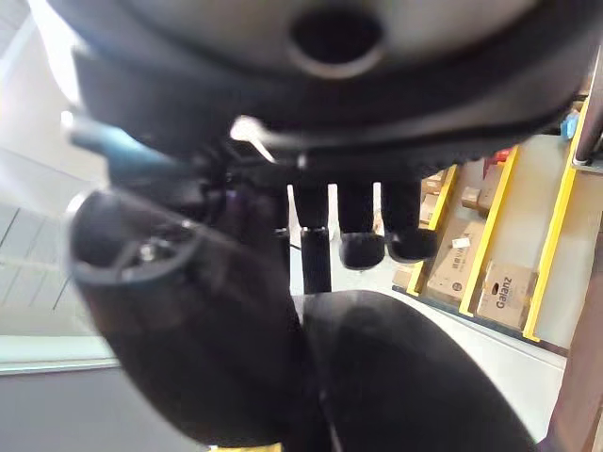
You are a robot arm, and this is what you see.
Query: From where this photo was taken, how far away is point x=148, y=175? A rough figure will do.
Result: 6 cm
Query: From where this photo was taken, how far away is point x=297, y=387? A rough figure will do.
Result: 6 cm
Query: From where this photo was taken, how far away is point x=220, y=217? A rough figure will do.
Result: 6 cm
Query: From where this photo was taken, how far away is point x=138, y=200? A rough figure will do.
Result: 6 cm
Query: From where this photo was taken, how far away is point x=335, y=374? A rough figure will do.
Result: 6 cm
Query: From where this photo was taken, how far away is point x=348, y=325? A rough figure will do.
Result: 7 cm
